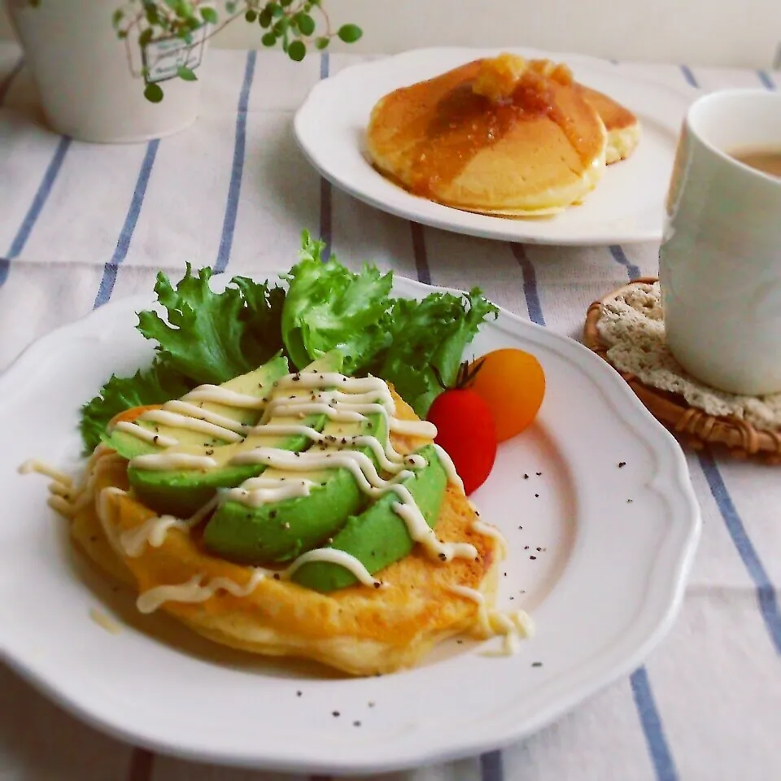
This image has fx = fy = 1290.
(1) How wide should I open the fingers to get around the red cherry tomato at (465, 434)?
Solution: 2.2 cm.
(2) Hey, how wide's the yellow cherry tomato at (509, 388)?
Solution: 2.5 cm.
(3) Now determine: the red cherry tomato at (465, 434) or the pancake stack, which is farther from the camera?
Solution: The pancake stack.
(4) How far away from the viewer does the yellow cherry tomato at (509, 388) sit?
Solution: 46.8 cm.
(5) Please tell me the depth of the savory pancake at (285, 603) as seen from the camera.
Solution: 37.8 cm.
